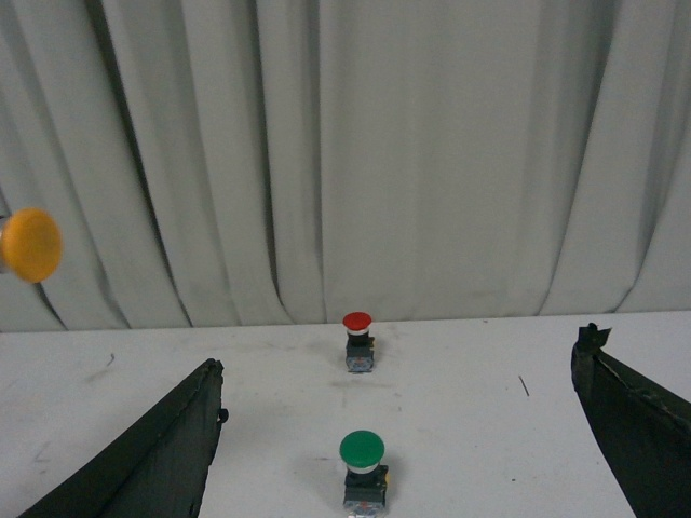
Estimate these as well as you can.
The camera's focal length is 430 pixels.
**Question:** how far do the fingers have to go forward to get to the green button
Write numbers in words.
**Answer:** sixteen centimetres

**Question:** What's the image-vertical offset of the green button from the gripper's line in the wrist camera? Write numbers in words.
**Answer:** down by twenty-four centimetres

